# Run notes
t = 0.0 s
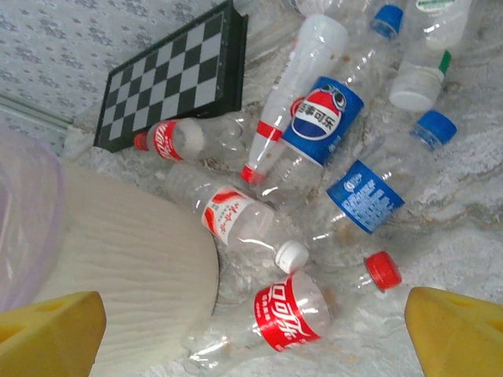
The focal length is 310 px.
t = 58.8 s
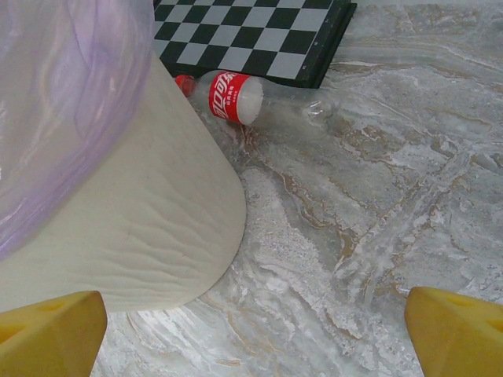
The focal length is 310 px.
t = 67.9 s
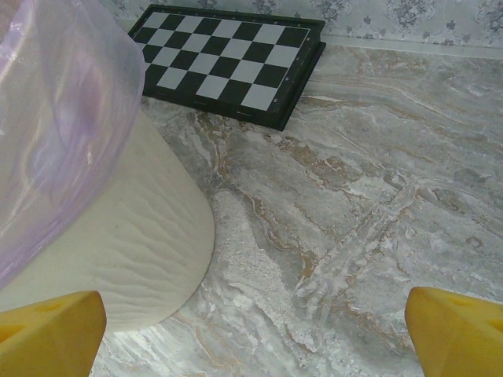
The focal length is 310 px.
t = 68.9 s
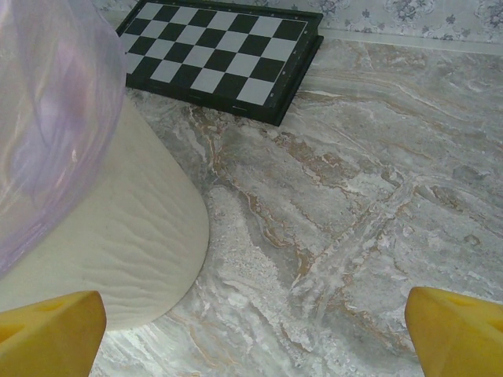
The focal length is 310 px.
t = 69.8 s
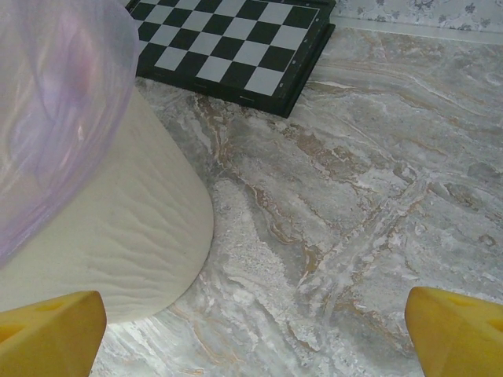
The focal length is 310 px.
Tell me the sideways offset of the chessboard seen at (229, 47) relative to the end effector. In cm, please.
3.3 centimeters to the left to line up with the chessboard seen at (229, 47).

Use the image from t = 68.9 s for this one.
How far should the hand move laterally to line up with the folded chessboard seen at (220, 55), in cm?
Close to 4.8 centimeters to the left.

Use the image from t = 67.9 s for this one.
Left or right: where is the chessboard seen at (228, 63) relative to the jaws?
The chessboard seen at (228, 63)? left.

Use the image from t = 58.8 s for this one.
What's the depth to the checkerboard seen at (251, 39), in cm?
Its depth is about 43.2 centimeters.

